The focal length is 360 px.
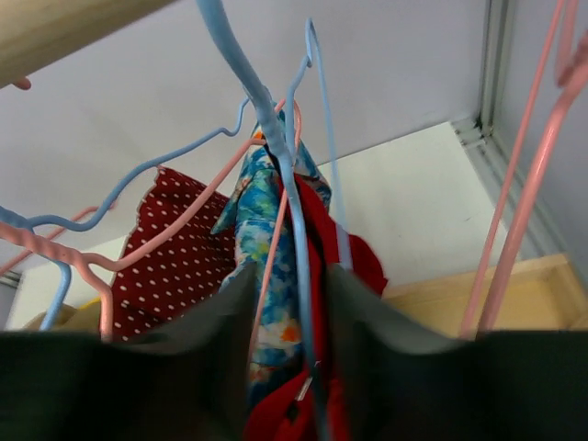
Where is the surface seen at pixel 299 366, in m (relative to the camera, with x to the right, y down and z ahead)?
(0.002, 0.107, 0.271)

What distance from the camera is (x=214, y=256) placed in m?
0.379

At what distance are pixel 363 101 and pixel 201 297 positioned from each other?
1.489 feet

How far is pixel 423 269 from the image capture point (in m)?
0.573

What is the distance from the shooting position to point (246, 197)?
294 millimetres

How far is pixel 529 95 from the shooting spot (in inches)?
20.93

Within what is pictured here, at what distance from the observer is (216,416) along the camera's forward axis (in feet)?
0.250

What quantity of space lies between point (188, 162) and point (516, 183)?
1.956 ft

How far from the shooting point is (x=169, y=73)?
53.8 centimetres

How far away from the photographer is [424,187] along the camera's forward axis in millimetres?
644

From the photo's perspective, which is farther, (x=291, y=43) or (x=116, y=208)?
(x=116, y=208)

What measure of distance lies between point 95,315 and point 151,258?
446 mm

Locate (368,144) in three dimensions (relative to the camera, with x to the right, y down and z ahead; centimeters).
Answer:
(14.3, -16.0, 72.3)

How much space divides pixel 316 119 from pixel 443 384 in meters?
0.640

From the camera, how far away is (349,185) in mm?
705

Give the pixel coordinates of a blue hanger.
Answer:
(275,138)

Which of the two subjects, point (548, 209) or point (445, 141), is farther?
point (445, 141)

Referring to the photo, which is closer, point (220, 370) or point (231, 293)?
point (220, 370)
